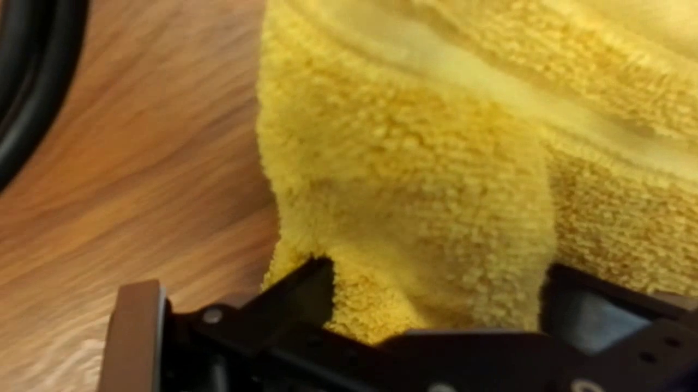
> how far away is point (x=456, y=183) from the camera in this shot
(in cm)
13.5
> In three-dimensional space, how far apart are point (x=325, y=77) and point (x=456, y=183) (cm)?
5.7
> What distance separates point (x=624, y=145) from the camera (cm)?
13.6
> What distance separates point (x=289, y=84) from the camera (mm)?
142
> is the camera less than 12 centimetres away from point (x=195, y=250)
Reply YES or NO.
NO
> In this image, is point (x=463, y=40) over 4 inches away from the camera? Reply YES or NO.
YES
